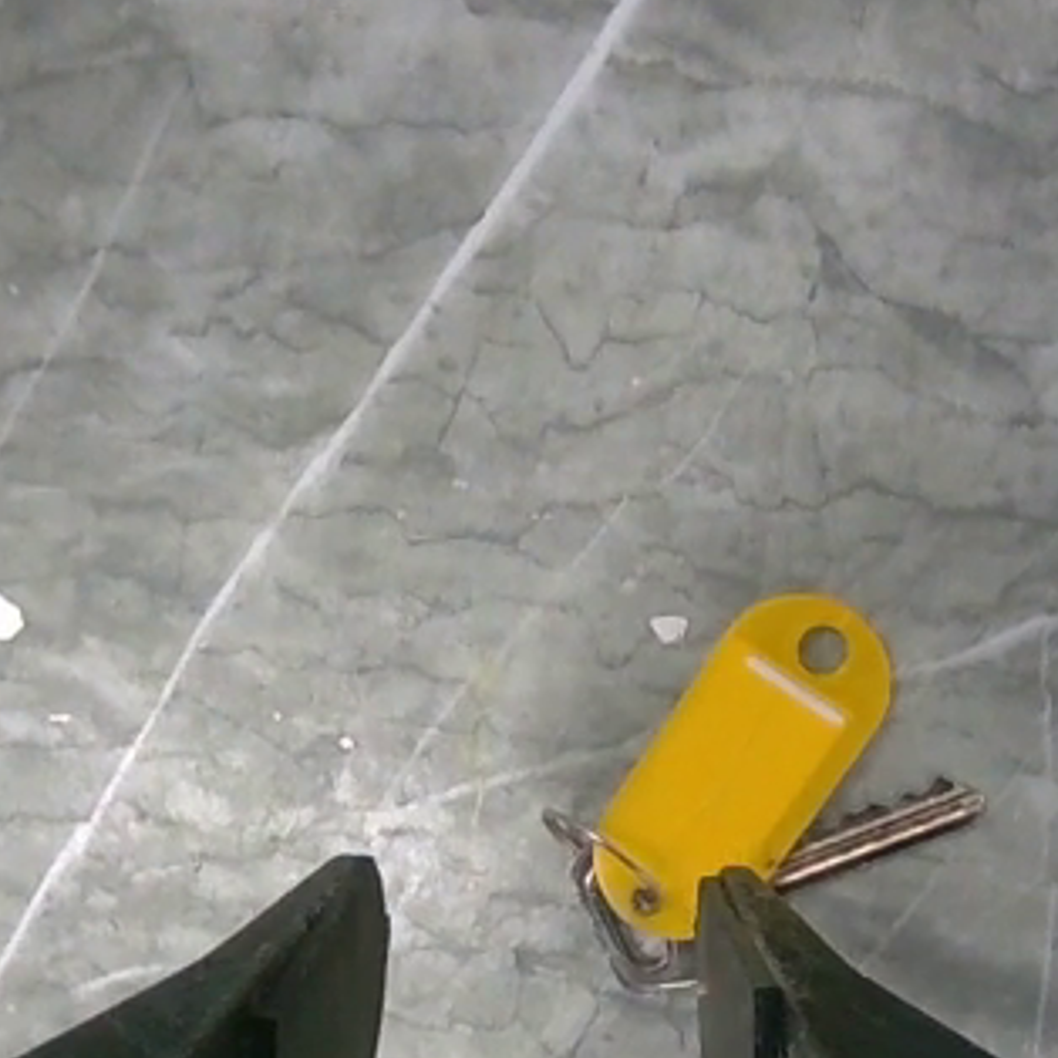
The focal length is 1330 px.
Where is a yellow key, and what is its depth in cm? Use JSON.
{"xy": [786, 702], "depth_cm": 16.3}
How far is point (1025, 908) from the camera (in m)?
0.17
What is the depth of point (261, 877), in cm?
19.0
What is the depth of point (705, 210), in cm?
15.6
